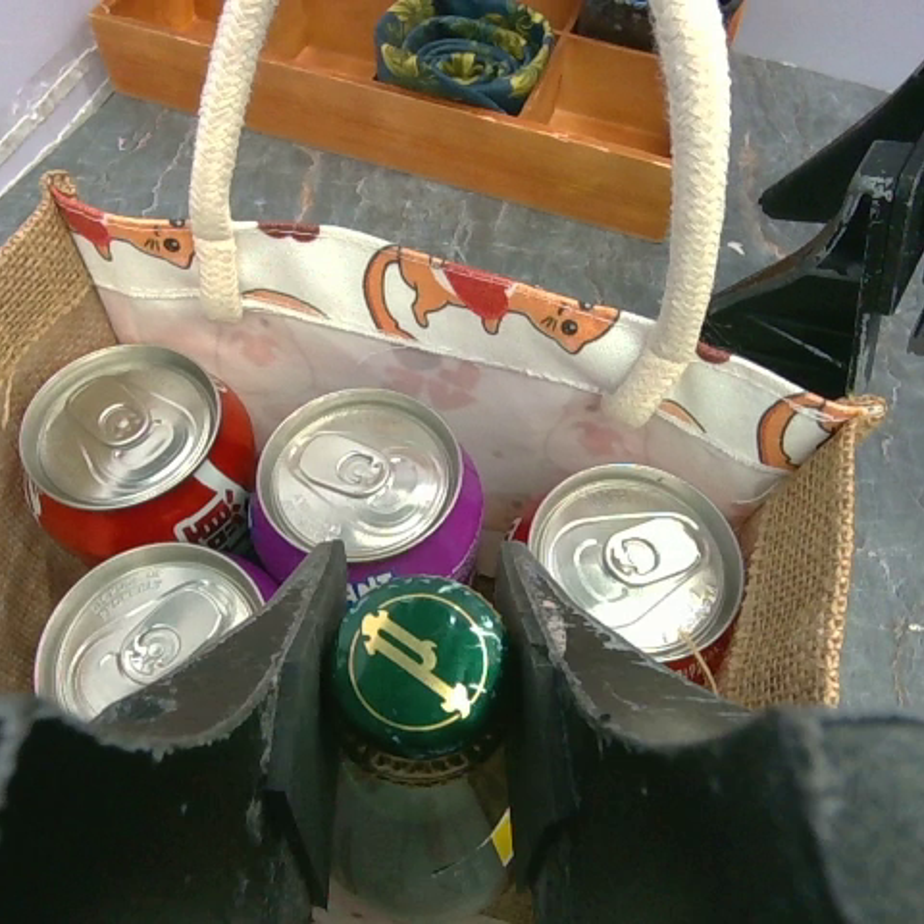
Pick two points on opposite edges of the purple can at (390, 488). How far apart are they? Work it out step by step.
True span ≈ 5.9 cm
Opposite edges: (252, 517), (474, 471)
Apparent span = √((474 − 252)² + (517 − 471)²) = 227 px
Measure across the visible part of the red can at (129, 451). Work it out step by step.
True span ≈ 6.0 cm
Opposite edges: (23, 463), (253, 439)
Apparent span = √((253 − 23)² + (463 − 439)²) = 231 px
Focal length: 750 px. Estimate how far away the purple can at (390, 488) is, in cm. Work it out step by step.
Depth = focal length × true span / apparent span = 750 × 5.9 / 227 = 19.5 cm
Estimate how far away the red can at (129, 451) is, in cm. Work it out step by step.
Depth = focal length × true span / apparent span = 750 × 6.0 / 231 = 19.5 cm
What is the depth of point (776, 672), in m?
0.152
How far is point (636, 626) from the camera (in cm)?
17.4
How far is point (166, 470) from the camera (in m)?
0.198
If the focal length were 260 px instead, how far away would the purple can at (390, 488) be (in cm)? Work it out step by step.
Depth = focal length × true span / apparent span = 260 × 5.9 / 227 = 6.8 cm
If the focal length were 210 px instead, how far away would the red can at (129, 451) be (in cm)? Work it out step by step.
Depth = focal length × true span / apparent span = 210 × 6.0 / 231 = 5.5 cm
